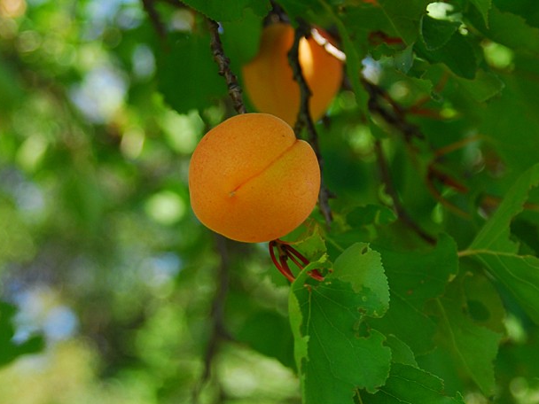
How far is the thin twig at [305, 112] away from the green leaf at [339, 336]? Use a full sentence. The segment joining the thin twig at [305, 112] and the green leaf at [339, 336] has a length of 0.118 m.
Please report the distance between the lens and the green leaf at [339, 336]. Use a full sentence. The green leaf at [339, 336] has a depth from the camera of 0.339 m.
